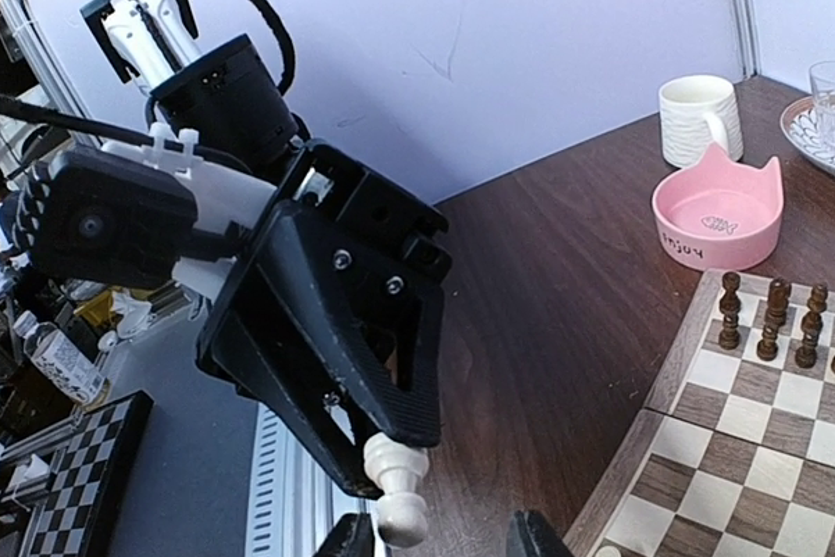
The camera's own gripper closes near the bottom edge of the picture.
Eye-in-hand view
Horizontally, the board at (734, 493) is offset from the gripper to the right.
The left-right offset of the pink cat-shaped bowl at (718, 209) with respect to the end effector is 10.9 inches right.
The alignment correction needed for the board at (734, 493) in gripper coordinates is 6.5 inches right and 4.1 inches down.
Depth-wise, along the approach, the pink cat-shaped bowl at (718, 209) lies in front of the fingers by 13.2 inches.
